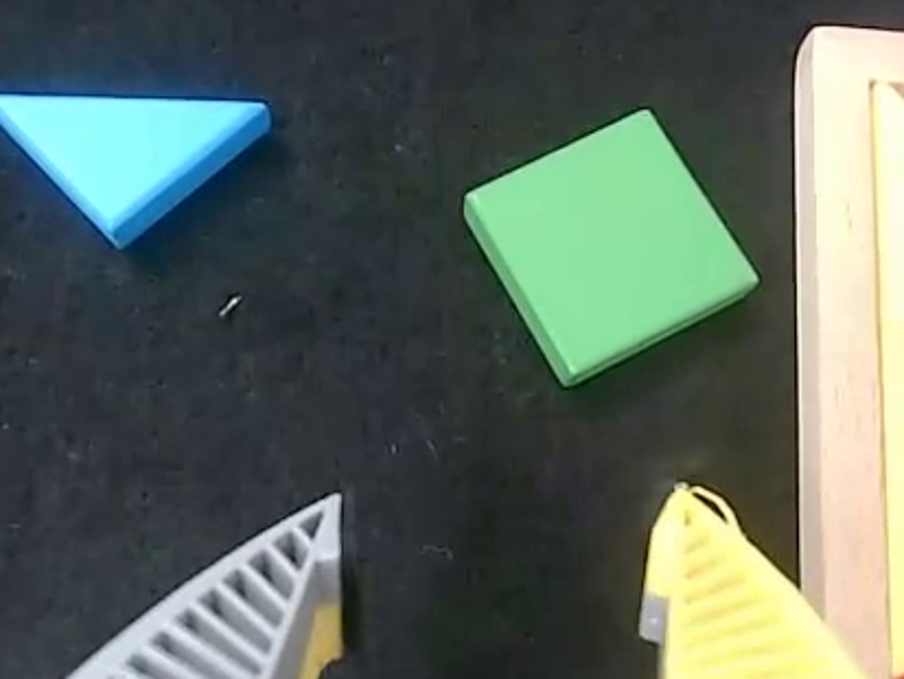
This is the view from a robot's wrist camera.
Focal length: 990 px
the pale blue triangle camera distance ... 6.4 inches
the smooth green square_width ... 1.4 inches
camera depth of the smooth green square ... 6.3 inches
measured distance the pale blue triangle located at column 130, row 152 to the smooth green square located at column 611, row 242 ... 3.1 inches
